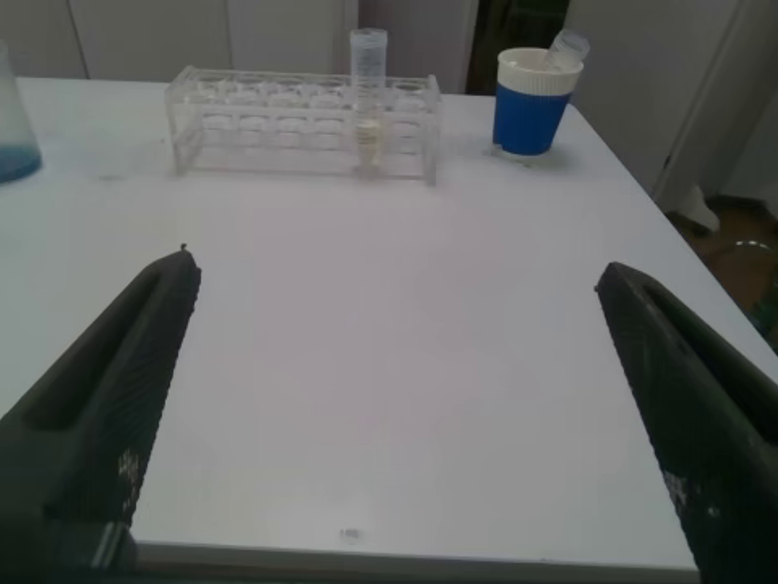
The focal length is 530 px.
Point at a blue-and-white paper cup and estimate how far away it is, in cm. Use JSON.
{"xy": [532, 91], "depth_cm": 47.6}
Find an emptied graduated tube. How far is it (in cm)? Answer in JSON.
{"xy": [367, 38], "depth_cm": 42.6}
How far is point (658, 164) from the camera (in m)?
1.537
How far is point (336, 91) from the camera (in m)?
0.481
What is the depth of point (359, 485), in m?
0.250
